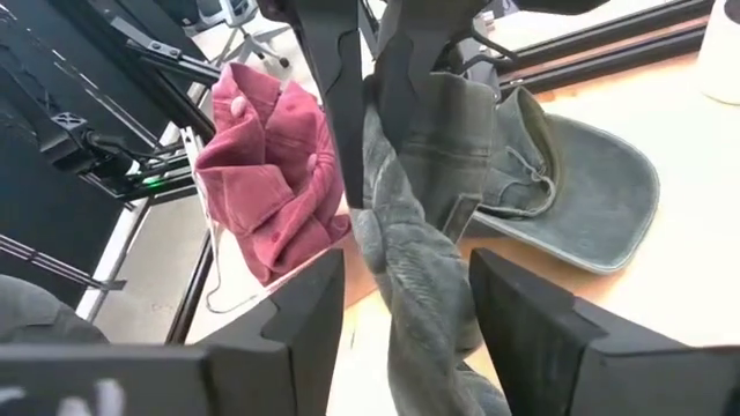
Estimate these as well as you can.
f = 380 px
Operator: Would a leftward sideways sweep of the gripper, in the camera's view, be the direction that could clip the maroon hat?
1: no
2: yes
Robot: 2
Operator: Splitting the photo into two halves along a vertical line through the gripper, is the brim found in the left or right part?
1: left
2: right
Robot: 2
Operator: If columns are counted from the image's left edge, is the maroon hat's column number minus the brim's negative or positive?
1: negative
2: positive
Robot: 1
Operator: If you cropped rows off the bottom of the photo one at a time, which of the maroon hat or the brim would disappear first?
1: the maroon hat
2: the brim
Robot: 2
